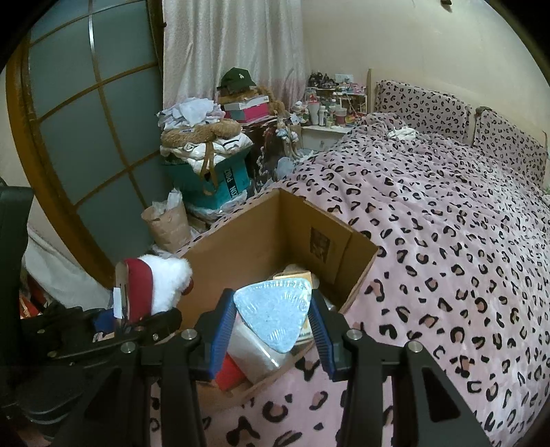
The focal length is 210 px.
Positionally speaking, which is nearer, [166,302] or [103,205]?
[166,302]

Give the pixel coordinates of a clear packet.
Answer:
(254, 351)

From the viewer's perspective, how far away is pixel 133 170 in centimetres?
100.2

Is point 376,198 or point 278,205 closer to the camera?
point 278,205

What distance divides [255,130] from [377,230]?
968 millimetres

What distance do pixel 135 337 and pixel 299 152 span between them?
5.504 feet

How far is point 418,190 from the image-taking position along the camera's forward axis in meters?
0.536

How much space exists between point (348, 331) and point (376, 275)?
0.988ft

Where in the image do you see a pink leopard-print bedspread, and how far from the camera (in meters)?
(446, 241), 0.359 meters

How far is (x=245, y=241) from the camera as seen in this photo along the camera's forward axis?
27.6cm

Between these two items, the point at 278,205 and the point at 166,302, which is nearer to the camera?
the point at 166,302

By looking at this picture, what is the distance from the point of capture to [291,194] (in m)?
0.250

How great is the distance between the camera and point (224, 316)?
9.2 cm

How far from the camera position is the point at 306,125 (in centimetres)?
150.1

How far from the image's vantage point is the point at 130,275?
0.388 ft

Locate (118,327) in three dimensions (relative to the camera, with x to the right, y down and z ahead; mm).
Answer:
(-116, 68, 119)

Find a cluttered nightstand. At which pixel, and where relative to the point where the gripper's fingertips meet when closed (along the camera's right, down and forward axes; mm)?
(326, 117), offset (427, -963, 1272)

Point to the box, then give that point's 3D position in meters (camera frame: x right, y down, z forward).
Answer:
(275, 234), at (0.006, -0.005, 0.307)

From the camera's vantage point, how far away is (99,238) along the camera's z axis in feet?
3.132

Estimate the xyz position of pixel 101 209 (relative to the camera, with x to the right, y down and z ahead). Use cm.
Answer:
(-97.1, -16.4, 91.9)

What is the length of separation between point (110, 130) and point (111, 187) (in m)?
0.329
